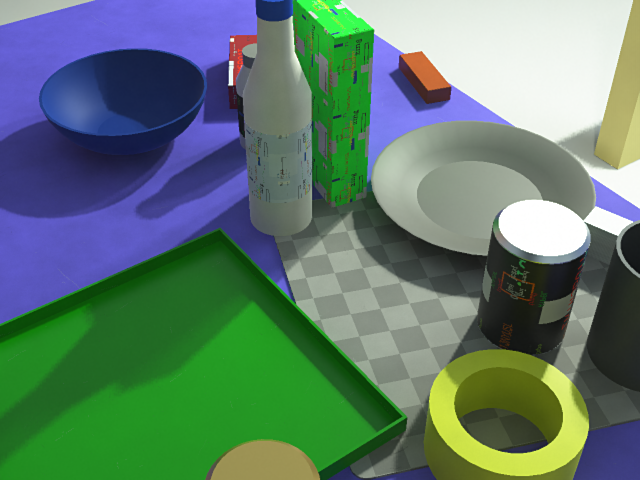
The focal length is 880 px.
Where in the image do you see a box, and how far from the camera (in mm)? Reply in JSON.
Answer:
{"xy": [336, 94], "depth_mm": 778}

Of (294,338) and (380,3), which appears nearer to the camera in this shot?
(294,338)

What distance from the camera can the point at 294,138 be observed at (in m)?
0.76

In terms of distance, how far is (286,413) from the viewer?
0.67 meters

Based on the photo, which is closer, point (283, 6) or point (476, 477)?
point (476, 477)

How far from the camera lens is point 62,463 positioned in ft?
2.08

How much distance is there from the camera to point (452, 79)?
2826 millimetres

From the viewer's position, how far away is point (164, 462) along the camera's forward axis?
25.02 inches

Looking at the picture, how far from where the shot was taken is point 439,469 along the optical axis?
0.62 metres

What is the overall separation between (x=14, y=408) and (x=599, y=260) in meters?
0.52

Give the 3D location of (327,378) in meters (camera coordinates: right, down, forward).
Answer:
(0.006, 0.110, 0.695)

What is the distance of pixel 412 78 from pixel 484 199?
23.3cm

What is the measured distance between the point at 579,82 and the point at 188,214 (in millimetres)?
2234

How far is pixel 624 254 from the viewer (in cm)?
69.4

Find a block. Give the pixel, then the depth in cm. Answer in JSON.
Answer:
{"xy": [424, 77], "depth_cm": 102.0}

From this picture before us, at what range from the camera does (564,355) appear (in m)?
0.72

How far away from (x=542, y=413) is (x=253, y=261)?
281mm

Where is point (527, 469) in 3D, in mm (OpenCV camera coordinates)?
(137, 152, 579)
